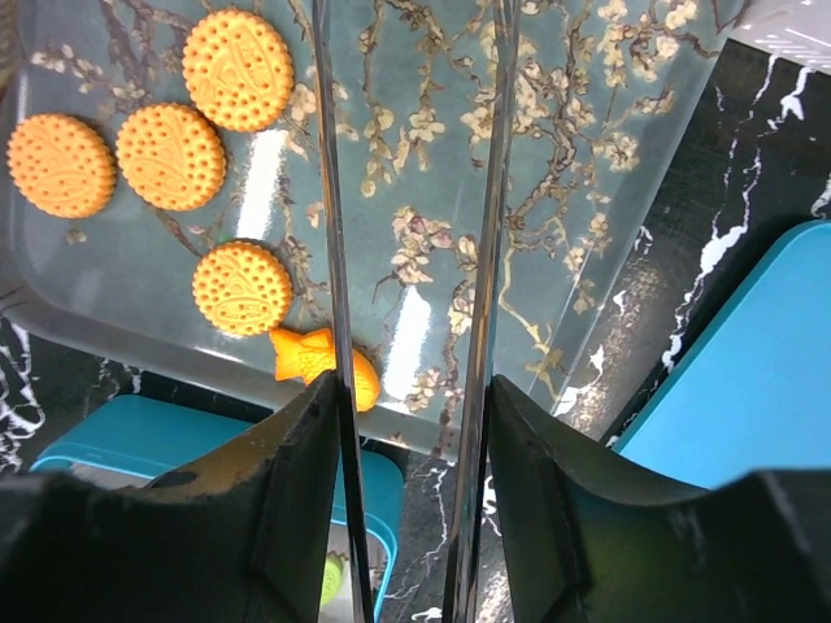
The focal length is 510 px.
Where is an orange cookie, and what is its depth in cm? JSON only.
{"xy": [238, 61], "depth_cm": 21.5}
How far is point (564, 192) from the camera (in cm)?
24.0
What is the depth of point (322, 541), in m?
0.116
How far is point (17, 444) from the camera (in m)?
0.305
